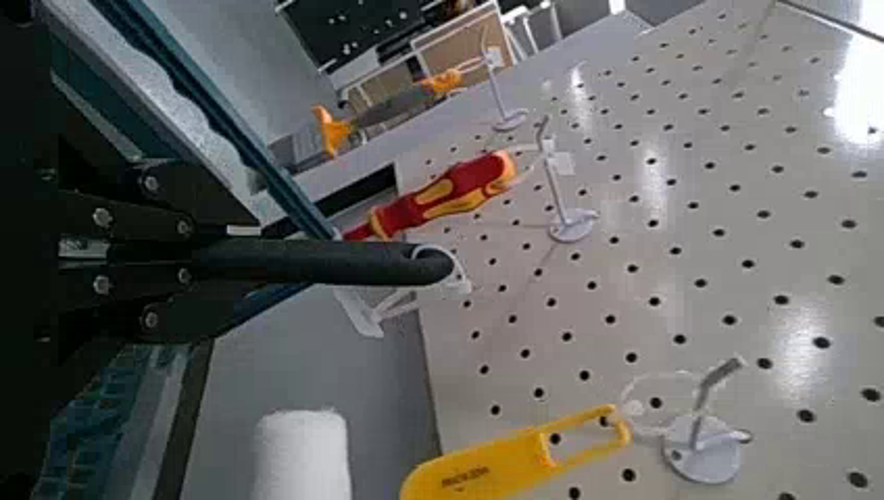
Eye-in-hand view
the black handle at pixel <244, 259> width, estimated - 1.2cm
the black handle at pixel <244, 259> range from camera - 12.6cm
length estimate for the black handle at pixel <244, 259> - 7.2cm
